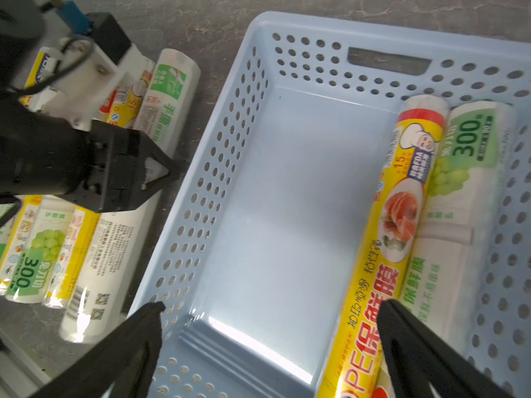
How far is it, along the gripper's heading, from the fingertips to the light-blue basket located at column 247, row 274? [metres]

0.121 m

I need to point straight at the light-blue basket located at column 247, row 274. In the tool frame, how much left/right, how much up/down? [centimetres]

left: 2.4 cm; down: 9.7 cm

